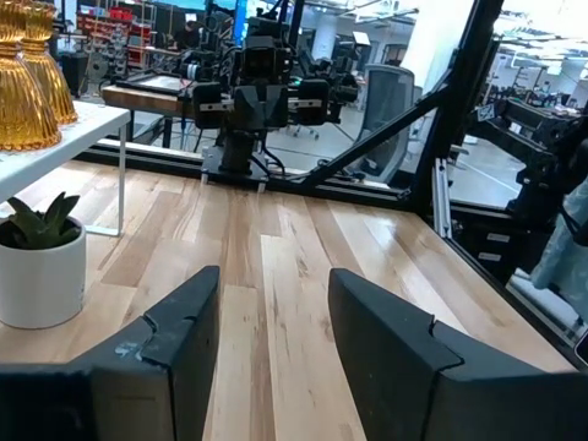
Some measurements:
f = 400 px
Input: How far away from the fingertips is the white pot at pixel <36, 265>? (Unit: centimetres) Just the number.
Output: 26.7
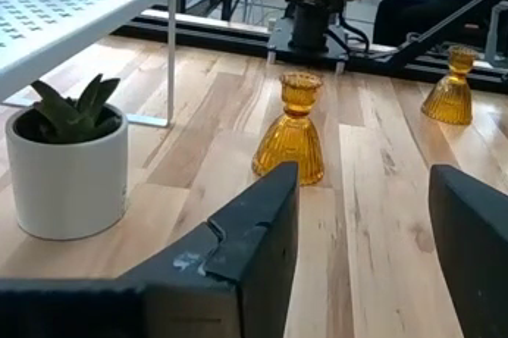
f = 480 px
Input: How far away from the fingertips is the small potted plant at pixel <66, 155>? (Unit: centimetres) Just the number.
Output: 26.8
